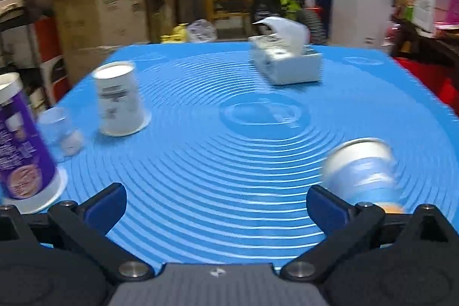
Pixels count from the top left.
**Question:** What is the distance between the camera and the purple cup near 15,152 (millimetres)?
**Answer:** 200 millimetres

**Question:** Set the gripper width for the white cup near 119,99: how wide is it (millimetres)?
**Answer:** 54 millimetres

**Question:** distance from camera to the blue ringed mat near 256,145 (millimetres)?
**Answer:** 317 millimetres

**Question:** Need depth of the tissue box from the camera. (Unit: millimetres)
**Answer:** 429 millimetres

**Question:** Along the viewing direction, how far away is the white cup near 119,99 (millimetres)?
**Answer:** 318 millimetres

